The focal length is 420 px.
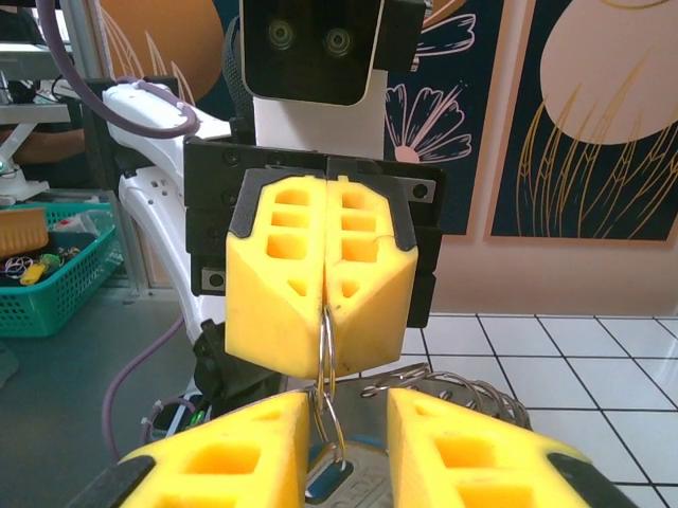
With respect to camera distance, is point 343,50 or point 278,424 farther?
point 343,50

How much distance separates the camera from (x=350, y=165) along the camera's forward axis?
5.80 inches

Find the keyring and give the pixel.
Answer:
(466, 389)

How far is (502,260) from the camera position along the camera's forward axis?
0.74 metres

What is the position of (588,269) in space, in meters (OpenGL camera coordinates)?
(0.448, -0.020, -0.745)

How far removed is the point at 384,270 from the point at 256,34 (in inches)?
3.44

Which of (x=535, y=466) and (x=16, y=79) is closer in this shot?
(x=535, y=466)

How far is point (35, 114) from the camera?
2.294ft

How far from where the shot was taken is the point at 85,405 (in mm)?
515

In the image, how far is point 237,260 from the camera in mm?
103

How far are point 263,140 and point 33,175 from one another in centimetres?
134.5

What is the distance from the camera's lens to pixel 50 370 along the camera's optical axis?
0.56m

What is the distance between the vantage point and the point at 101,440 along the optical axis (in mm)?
470

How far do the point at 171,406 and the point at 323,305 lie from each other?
0.50 meters

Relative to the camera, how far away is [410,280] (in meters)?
0.11

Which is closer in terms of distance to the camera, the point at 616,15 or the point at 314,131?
the point at 314,131

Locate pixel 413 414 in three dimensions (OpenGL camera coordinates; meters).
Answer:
(0.014, -0.029, -0.077)

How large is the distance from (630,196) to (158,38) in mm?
784
